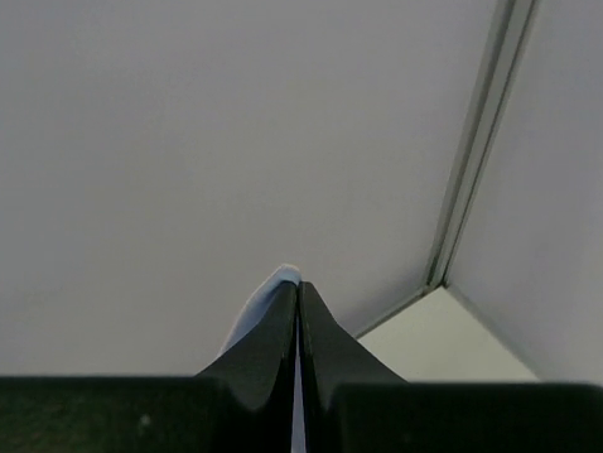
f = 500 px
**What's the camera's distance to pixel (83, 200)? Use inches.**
about 13.8 in

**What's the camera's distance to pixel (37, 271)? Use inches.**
about 14.4 in

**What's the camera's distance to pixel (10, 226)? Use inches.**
about 13.0 in

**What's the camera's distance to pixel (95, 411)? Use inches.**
about 1.3 in

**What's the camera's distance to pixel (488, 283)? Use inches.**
about 28.0 in

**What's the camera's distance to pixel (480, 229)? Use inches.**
about 26.7 in

